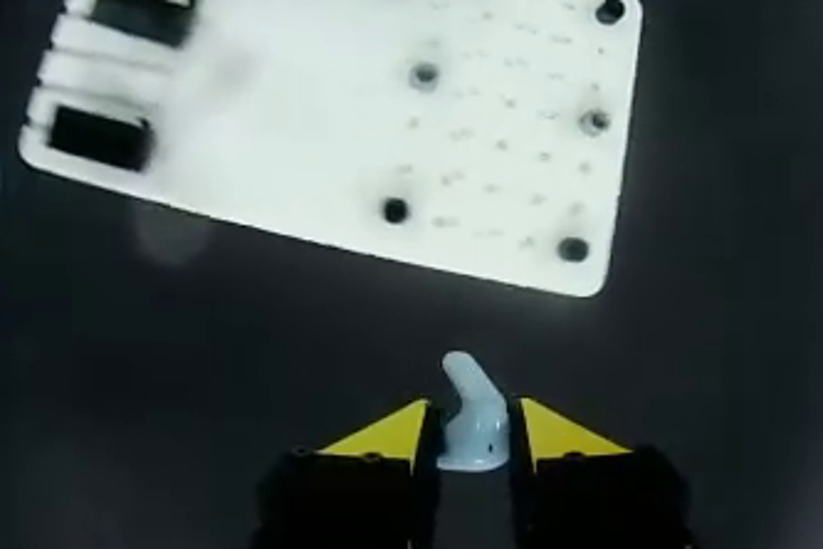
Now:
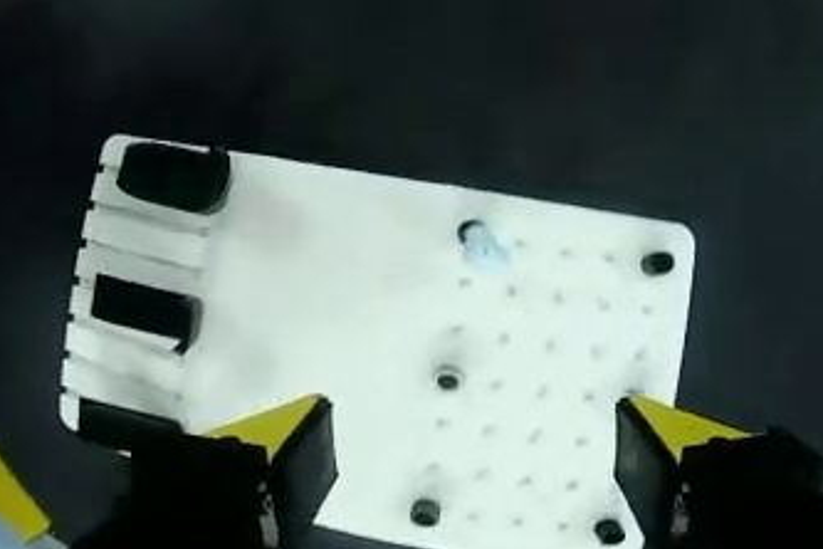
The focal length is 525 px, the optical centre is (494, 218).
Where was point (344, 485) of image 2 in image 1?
[316, 179]
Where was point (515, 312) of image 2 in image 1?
[486, 34]
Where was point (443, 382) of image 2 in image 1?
[421, 76]
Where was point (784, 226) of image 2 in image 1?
[720, 21]
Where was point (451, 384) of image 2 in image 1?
[427, 80]
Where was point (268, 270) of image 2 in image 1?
out of view
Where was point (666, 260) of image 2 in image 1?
[617, 7]
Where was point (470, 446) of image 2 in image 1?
[441, 148]
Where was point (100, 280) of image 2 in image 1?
out of view
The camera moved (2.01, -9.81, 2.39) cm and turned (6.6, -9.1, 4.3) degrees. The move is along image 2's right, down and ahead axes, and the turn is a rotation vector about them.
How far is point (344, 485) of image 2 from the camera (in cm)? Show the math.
Same point in image 1: (316, 179)
Lens distortion: too large to triangulate
Depth by eye ≈ 19.7 cm
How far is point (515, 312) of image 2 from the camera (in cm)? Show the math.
Same point in image 1: (486, 34)
Lens distortion: too large to triangulate
Depth by eye ≈ 21.4 cm
